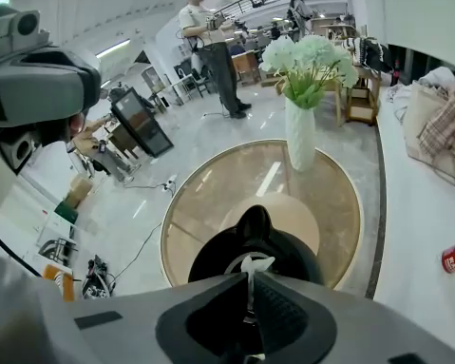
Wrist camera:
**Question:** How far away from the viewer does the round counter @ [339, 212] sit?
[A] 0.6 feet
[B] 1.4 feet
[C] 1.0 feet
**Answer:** C

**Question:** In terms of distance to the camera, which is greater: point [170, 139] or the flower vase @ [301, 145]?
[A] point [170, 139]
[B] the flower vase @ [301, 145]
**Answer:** A

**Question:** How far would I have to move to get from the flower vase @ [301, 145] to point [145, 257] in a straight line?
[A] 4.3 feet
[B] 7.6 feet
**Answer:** A

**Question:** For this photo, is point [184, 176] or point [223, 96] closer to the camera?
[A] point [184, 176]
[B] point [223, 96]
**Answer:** A

